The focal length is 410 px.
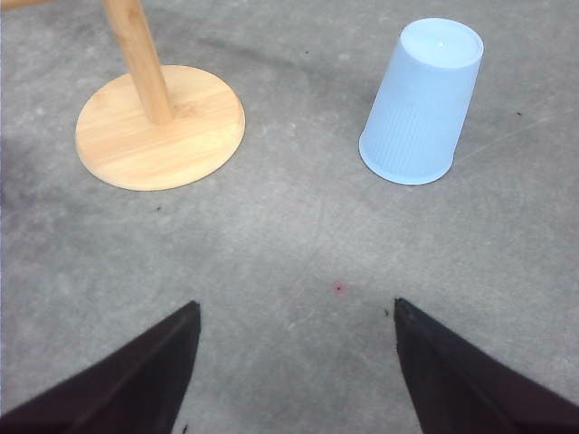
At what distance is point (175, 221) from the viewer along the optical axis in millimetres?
326

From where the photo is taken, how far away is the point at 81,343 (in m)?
0.273

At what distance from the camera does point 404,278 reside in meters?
0.303

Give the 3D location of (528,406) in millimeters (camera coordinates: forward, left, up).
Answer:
(72, -40, -33)

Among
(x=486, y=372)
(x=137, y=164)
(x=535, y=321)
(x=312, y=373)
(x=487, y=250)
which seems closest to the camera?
(x=486, y=372)

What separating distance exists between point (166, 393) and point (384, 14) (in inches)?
19.72

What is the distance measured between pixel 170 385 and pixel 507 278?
277mm

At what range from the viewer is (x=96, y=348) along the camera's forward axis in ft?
0.890

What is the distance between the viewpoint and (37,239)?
1.034 ft

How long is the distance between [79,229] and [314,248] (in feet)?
0.603

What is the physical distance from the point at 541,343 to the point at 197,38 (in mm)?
435

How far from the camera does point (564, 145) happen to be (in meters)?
0.379

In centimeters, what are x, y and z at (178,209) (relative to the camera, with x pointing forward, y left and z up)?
(33.3, 9.6, 0.5)

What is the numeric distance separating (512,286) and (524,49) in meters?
0.300

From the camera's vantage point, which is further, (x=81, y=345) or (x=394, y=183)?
(x=394, y=183)

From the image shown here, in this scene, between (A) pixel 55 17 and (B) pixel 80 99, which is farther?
(A) pixel 55 17

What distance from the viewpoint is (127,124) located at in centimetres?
36.3

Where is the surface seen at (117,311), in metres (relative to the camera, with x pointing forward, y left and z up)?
(0.285, 0.125, -0.066)

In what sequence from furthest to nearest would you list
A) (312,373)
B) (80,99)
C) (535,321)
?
1. (80,99)
2. (535,321)
3. (312,373)

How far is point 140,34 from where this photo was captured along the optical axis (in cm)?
29.3

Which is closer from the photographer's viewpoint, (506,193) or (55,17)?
(506,193)

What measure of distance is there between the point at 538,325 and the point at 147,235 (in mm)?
293

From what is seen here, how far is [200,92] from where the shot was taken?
1.274 feet
